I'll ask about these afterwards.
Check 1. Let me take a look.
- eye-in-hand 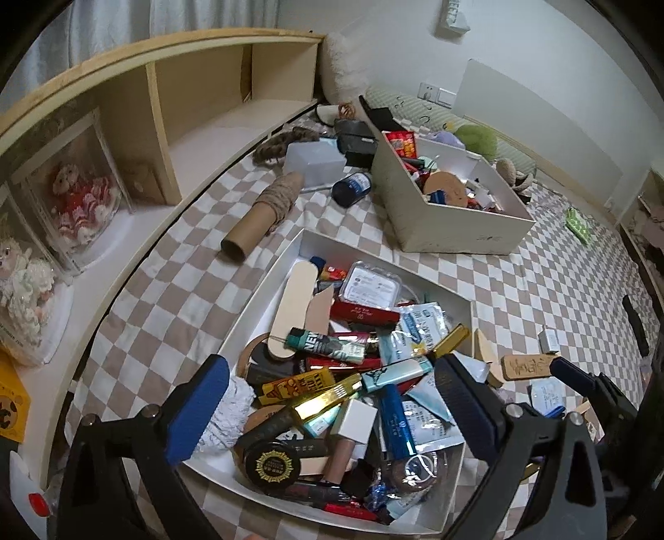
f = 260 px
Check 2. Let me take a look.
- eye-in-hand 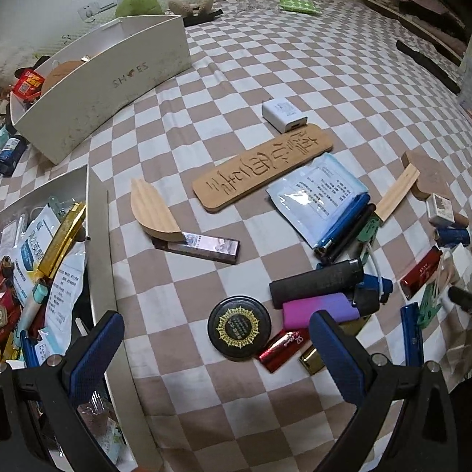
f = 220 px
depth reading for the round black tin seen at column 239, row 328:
158 millimetres
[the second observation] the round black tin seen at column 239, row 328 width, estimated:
48 millimetres
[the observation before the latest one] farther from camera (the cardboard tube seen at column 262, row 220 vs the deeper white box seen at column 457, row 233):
the deeper white box
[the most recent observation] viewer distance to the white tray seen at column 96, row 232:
184 millimetres
